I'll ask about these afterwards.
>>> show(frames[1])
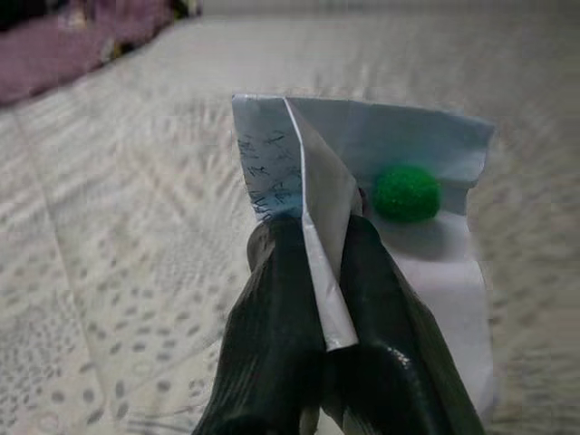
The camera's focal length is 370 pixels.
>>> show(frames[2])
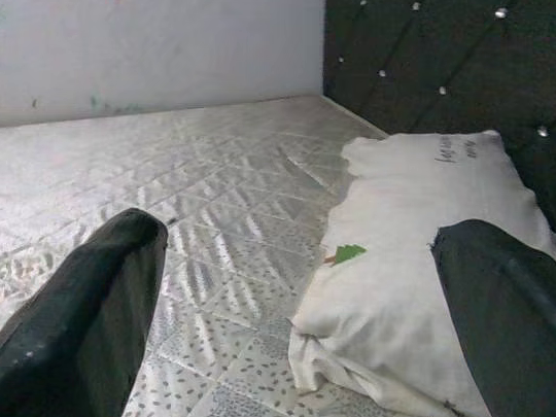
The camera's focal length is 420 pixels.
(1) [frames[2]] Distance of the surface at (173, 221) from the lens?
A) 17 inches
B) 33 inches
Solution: B) 33 inches
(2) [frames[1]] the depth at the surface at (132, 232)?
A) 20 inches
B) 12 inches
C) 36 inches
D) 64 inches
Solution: B) 12 inches
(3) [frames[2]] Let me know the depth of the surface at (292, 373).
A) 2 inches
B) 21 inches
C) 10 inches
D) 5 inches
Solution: B) 21 inches
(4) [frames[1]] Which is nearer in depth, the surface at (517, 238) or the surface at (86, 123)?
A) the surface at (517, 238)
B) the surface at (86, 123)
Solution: A) the surface at (517, 238)
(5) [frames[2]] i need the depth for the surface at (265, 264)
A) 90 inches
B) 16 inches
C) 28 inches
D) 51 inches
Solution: C) 28 inches
